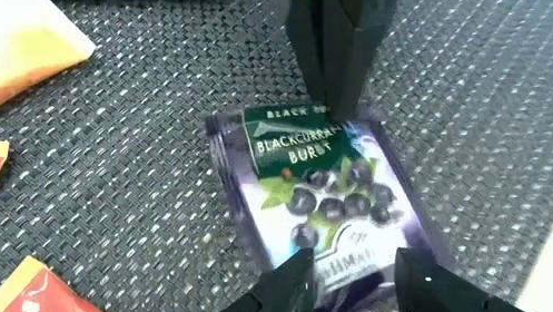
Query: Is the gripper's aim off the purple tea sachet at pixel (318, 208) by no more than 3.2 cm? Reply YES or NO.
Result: YES
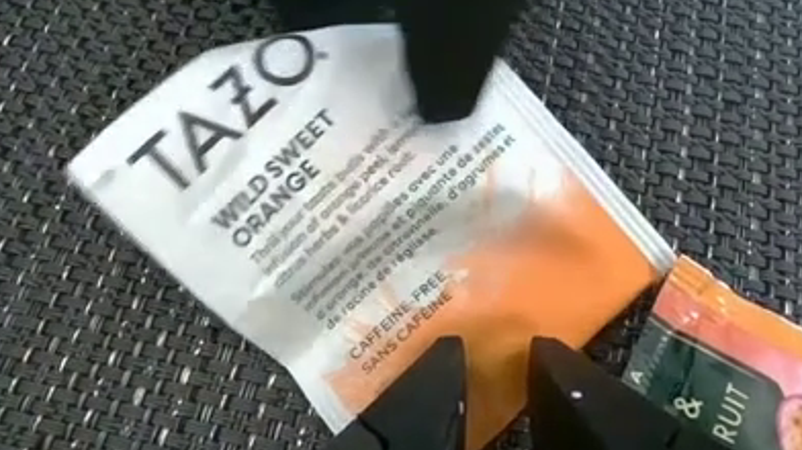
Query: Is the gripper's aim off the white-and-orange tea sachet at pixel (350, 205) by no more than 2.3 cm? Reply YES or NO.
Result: NO
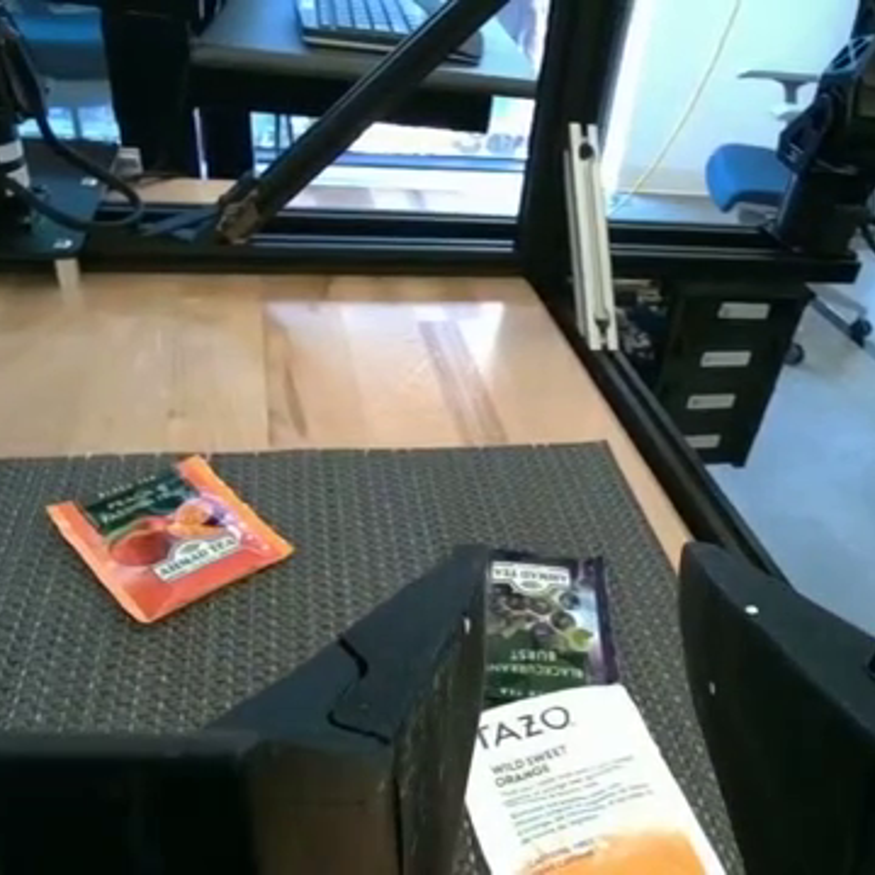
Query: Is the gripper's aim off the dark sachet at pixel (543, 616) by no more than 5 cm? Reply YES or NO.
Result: NO
